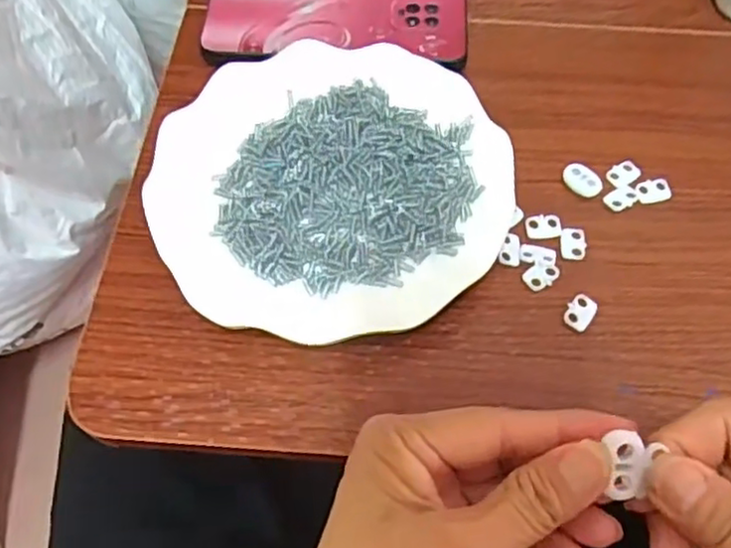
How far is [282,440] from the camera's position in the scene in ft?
1.012

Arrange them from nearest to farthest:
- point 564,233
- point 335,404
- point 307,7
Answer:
point 335,404 → point 564,233 → point 307,7

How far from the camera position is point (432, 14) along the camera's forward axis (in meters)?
0.425

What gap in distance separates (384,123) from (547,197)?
99 mm

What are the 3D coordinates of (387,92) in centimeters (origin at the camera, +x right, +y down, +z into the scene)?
(1.3, -10.4, 38.7)

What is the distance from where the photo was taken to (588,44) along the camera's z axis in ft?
1.439

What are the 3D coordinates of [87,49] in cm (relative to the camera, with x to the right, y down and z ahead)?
(-26.8, -21.8, 65.4)

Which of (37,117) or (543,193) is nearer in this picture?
(543,193)

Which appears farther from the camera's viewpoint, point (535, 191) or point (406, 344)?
point (535, 191)

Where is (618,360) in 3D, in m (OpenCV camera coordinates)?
(0.123, 0.042, 0.325)

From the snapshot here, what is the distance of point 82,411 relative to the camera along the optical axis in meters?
0.315

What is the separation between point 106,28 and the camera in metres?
0.680

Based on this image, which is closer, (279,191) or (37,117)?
(279,191)

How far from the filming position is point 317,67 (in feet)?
1.297

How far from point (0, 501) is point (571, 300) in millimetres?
736

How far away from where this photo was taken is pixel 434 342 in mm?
331

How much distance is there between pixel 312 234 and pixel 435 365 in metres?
0.092

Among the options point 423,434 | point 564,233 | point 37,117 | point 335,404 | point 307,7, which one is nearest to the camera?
point 423,434

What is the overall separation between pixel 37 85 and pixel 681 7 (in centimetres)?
53.2

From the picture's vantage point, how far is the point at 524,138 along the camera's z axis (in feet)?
1.283

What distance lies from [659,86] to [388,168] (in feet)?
0.608

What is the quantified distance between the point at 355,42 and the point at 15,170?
391 mm

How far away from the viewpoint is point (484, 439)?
0.225m
